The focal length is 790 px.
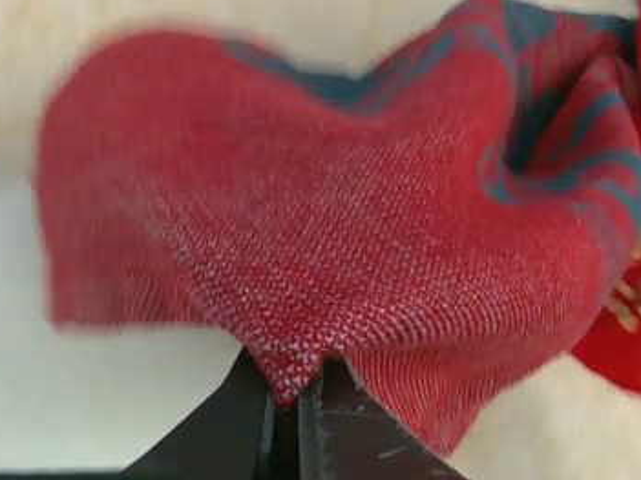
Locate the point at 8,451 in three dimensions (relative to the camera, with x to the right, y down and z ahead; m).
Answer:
(-0.135, 0.091, 0.335)

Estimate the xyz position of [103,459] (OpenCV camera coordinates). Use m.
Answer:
(-0.097, 0.098, 0.350)

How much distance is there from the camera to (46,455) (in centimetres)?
34.0

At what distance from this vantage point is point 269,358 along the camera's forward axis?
0.115 metres

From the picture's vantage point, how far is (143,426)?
14.27 inches

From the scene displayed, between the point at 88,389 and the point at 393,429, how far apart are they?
11.54 inches

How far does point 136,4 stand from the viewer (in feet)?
1.954

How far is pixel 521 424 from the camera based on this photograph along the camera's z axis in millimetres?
613

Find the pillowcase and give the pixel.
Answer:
[364,216]

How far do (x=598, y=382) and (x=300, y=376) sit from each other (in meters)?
0.594

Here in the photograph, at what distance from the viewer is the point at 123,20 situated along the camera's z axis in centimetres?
58.8

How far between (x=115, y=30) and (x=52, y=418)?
0.336 metres

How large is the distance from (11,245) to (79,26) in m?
0.261

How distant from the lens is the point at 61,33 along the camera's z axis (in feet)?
1.855

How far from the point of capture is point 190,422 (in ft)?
0.309
